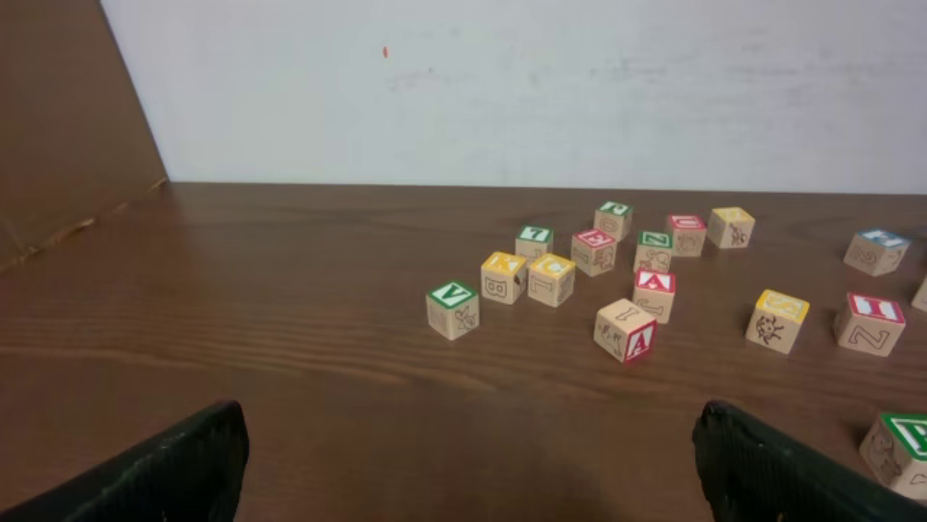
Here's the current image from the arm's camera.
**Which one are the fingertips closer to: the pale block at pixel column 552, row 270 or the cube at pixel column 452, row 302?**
the cube

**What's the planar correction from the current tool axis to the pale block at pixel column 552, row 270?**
right 7.1 cm / down 10.5 cm

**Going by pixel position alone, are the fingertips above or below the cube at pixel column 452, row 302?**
below

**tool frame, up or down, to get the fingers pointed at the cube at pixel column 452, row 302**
down

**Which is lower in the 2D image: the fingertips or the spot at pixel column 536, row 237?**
the fingertips

